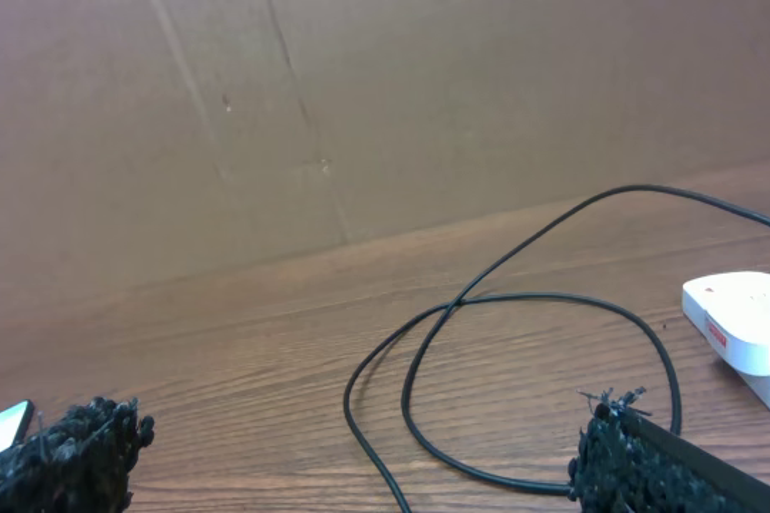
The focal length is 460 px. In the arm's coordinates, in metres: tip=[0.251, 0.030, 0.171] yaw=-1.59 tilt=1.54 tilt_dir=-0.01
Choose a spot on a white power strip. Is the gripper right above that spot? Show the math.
White power strip: at (763, 328)
Where the gripper would land: below the picture
Offset right in the picture: about 0.195 m
Offset up in the picture: about 0.148 m
Picture right, in the arm's axes = (cos(yaw), sin(yaw)) = (cos(-1.59), sin(-1.59)) = (-0.019, -1.000)
Picture up, in the arm's axes = (-sin(yaw), cos(yaw)) = (1.000, -0.019)
Move = offset right * picture right + offset up * picture up = 0.195 * (-0.019, -1.000) + 0.148 * (1.000, -0.019) = (0.144, -0.198) m
New position = tip + move = (0.251, 0.030) + (0.144, -0.198) = (0.395, -0.168) m
Length of the move = sqrt(0.144^2 + (-0.198)^2) = 0.245 m
Lined up (within 0.02 m)? 0.245 >= 0.02, so no
